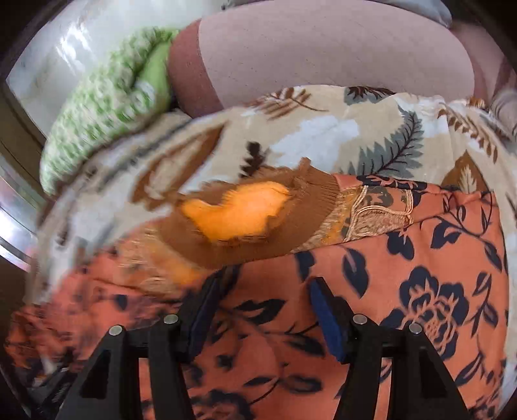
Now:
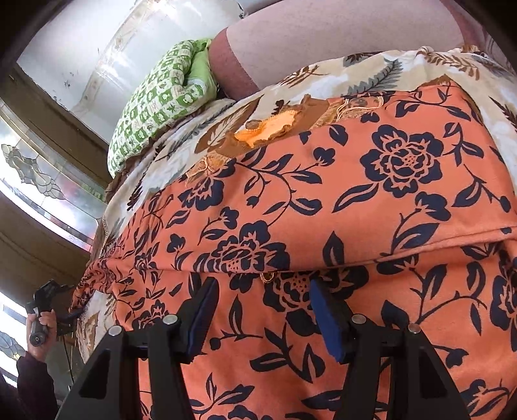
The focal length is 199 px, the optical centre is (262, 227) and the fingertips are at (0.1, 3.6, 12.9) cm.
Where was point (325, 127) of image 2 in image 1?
[337, 251]
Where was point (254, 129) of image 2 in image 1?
[216, 205]
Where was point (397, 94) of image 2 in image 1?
[429, 191]
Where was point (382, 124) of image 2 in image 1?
[416, 266]
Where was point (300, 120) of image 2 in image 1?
[293, 211]
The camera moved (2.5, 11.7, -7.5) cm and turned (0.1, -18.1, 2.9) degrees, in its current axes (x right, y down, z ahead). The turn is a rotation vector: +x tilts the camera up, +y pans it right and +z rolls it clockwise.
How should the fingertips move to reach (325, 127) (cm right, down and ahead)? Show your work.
In image 1: (337, 251)
Lens distortion: too large to triangulate
Estimated depth ≈ 17.9 cm
Right of the camera ≈ 6.5 cm
Down from the camera ≈ -10.4 cm
From the fingertips = (right, down, depth) - fingertips = (6.5, -10.4, 17.9) - (0.1, 3.6, 12.9) = (6.4, -14.0, 5.0) cm
Between the fingers? no
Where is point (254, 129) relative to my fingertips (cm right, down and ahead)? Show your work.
In image 1: (216, 205)
Lens distortion: too large to triangulate
Estimated depth ≈ 25.2 cm
Right of the camera ≈ -1.1 cm
Down from the camera ≈ -13.6 cm
From the fingertips = (right, down, depth) - fingertips = (-1.1, -13.6, 25.2) - (0.1, 3.6, 12.9) = (-1.2, -17.2, 12.3) cm
Between the fingers? no
